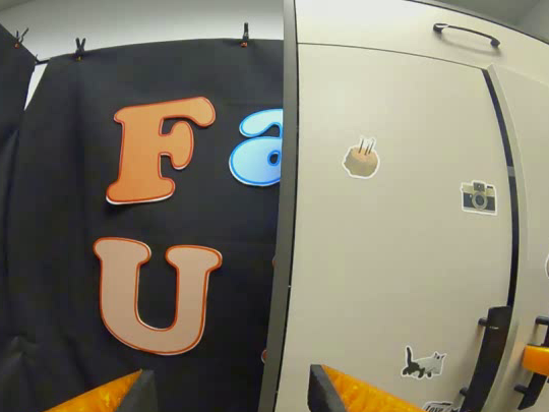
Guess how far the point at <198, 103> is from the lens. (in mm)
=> 776 mm
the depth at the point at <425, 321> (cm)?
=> 28.9 cm
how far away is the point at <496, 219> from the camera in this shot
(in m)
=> 0.306 m
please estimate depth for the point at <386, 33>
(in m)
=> 0.367 m
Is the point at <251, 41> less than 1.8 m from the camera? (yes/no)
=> yes
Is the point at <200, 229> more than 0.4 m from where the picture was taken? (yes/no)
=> yes
